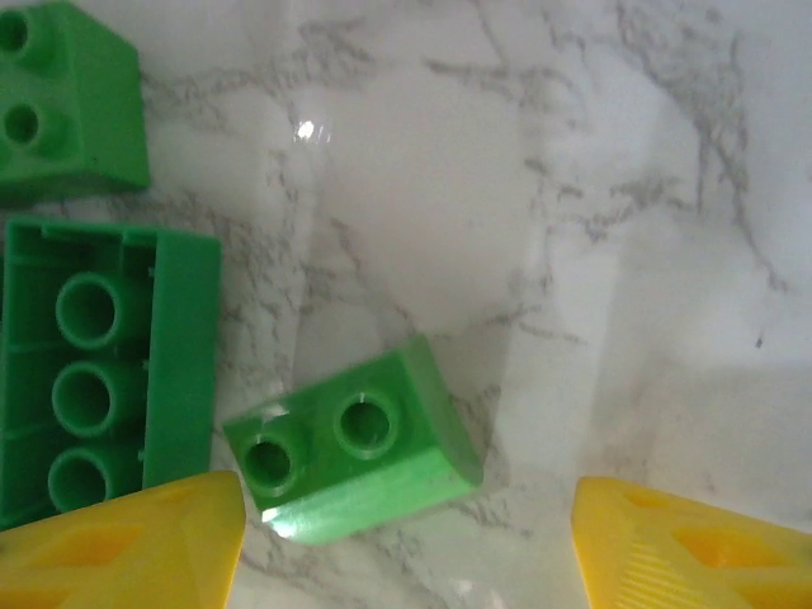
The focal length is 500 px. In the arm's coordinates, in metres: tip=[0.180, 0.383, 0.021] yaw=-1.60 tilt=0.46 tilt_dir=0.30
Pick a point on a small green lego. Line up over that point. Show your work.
Small green lego: pixel (355, 447)
Spot straight below the gripper: (409, 501)
Offset right in the picture ≈ -0.004 m
Offset up in the picture ≈ 0.016 m
Picture right, in the arm's axes = (cos(yaw), sin(yaw)) = (cos(-1.60), sin(-1.60)) = (-0.029, -1.000)
Picture up, in the arm's axes = (-sin(yaw), cos(yaw)) = (1.000, -0.029)
Move = offset right × picture right + offset up × picture up = -0.004 × (-0.029, -1.000) + 0.016 × (1.000, -0.029) = (0.016, 0.004) m
New position = tip + move = (0.180, 0.383) + (0.016, 0.004) = (0.196, 0.387) m
Distance to move = √(0.016² + 0.004²) = 0.016 m
Already lined up (within 0.02 m)? 0.016 < 0.02, so yes
